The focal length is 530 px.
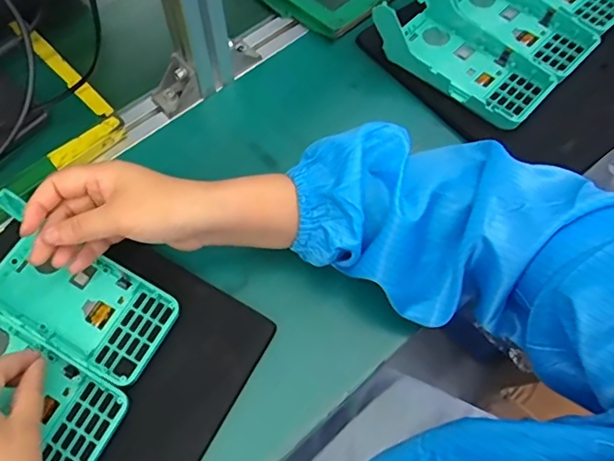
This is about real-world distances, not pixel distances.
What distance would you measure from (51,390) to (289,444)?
0.18m

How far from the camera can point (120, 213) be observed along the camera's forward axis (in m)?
0.35

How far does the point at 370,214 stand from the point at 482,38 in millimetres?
262

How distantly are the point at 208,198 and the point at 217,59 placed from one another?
19.4 cm

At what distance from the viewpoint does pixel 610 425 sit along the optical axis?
25.9cm

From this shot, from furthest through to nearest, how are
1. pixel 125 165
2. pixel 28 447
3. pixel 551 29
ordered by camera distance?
1. pixel 551 29
2. pixel 125 165
3. pixel 28 447

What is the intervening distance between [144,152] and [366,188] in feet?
0.77

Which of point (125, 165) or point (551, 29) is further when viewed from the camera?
point (551, 29)

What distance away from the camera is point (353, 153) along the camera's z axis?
1.204ft

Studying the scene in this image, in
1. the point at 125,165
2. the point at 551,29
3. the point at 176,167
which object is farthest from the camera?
the point at 551,29

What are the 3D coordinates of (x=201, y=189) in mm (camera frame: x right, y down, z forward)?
(-75, -29, 366)

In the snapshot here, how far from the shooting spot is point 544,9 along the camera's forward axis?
0.55m

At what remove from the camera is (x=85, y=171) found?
0.37 m

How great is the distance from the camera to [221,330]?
406mm

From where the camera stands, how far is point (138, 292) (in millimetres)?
414

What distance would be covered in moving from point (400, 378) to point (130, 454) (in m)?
0.30

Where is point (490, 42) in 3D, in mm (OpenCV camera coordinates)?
(181, -186, 523)

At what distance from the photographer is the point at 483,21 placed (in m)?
0.53

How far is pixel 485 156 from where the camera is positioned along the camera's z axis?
0.41m

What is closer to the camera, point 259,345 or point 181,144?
point 259,345

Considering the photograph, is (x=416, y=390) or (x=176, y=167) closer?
(x=176, y=167)

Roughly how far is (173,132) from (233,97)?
0.07 metres

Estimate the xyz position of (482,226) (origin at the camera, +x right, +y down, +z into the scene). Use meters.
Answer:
(0.111, -0.003, 0.345)
